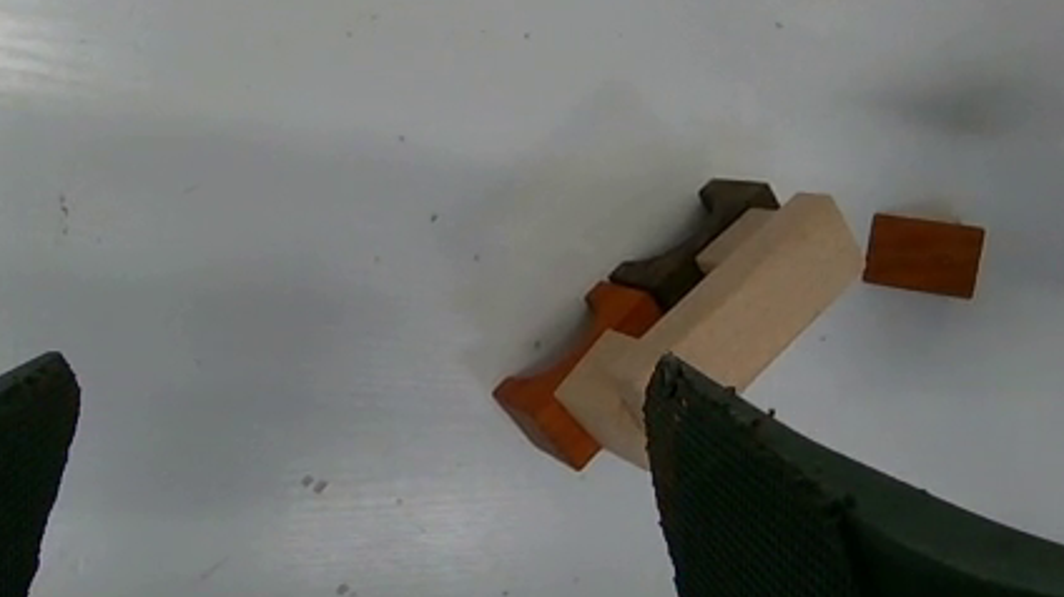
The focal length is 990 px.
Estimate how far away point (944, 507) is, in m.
0.09
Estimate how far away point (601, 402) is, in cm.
31.0
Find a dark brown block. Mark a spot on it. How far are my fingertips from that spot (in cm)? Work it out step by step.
Where the fingertips would meet: at (353, 370), depth ~ 14.9 cm
Dark brown block: at (914, 252), depth ~ 40.6 cm
Ahead = object depth - fingertip depth = 40.6 - 14.9 = 25.7 cm
Right of the fingertips ~ 22.2 cm
Down from the fingertips ~ -2.0 cm
Straight-line distance = sqrt(ahead**2 + right**2 + down**2) = sqrt(25.7**2 + 22.2**2 + (-2.0)**2) = 34.0 cm
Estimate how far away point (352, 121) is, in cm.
31.8
